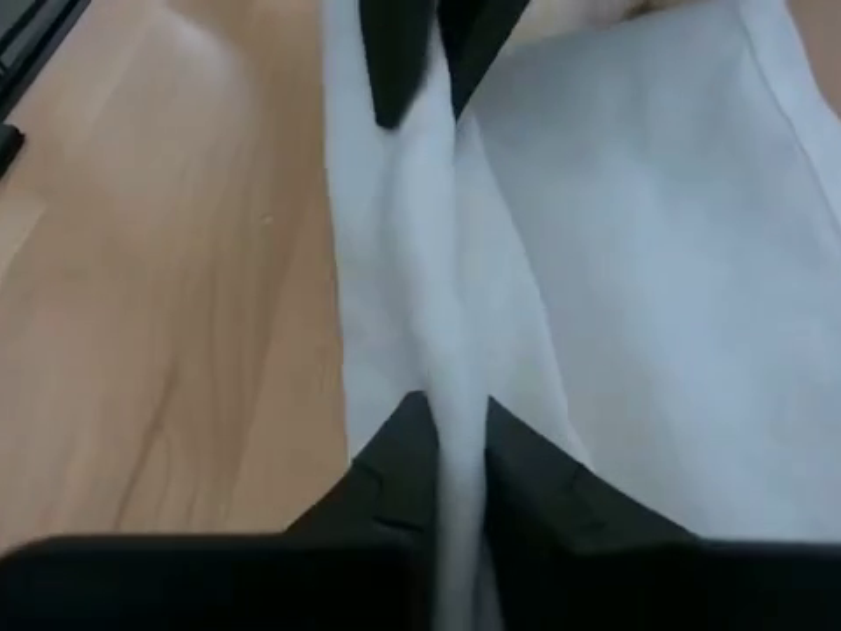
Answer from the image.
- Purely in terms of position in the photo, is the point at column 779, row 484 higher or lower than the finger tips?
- lower
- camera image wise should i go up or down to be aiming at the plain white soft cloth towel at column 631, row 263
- up
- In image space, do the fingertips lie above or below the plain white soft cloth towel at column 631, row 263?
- below
